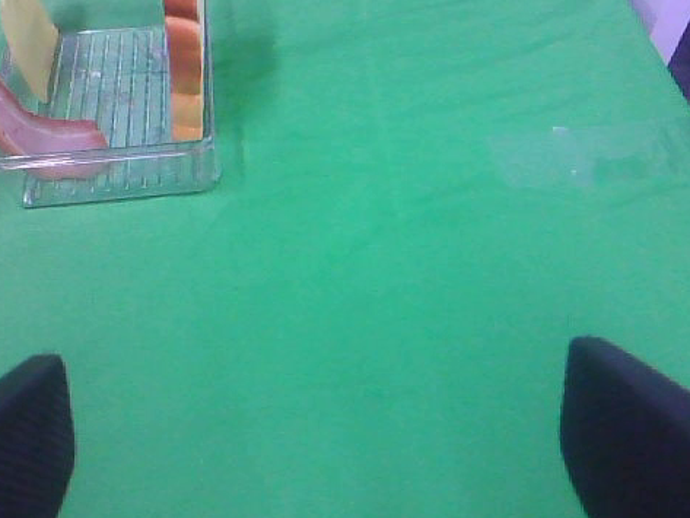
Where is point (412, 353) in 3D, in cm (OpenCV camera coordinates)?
(3.5, 4.9, 39.0)

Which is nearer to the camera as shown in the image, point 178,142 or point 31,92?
point 178,142

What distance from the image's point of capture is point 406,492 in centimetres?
34.9

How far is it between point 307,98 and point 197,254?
0.149 metres

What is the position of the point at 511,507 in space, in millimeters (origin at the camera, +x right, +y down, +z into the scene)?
(75, 112, 347)

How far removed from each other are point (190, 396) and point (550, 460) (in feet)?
0.581

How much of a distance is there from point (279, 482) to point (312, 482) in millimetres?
16

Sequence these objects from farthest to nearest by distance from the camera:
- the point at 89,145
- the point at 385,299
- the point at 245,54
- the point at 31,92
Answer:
the point at 245,54, the point at 31,92, the point at 89,145, the point at 385,299

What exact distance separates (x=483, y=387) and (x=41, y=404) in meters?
0.301

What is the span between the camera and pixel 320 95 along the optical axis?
505 mm

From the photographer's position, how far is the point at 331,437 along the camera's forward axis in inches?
14.26

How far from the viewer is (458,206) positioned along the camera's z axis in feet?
1.475

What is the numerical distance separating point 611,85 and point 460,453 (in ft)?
0.974

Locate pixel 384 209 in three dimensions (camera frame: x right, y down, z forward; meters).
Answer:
(0.024, -0.030, 0.446)

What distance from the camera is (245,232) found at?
43.3cm

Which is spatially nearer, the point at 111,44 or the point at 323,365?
the point at 323,365

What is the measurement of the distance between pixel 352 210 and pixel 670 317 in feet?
0.603

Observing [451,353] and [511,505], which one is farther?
[451,353]

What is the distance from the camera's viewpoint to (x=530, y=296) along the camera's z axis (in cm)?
41.3

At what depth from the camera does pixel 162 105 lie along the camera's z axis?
49.5 cm

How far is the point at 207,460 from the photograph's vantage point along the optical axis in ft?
1.162

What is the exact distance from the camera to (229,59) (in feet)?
1.722

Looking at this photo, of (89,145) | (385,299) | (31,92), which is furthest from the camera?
(31,92)
